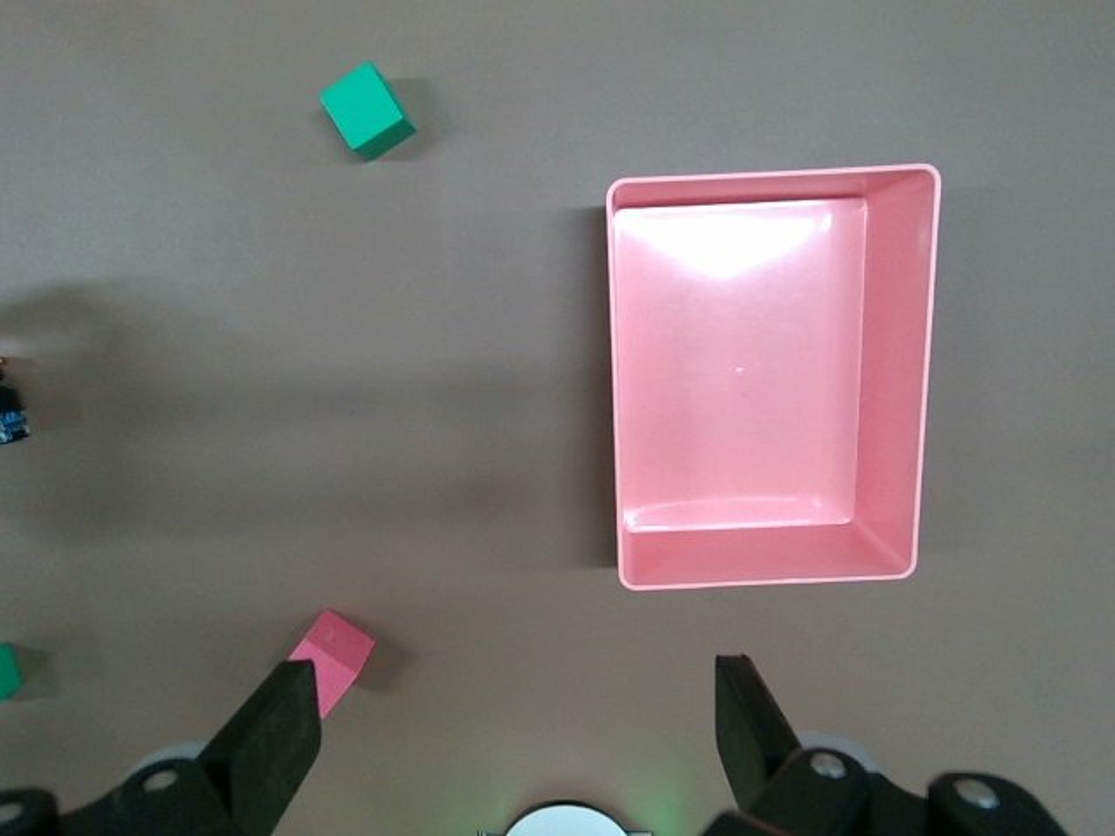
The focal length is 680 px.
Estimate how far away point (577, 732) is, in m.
0.695
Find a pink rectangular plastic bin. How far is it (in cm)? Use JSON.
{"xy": [772, 295], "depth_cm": 59.2}
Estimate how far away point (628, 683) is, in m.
0.681
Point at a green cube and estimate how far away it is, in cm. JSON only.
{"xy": [366, 112], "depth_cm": 51.9}
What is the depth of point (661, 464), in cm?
63.1
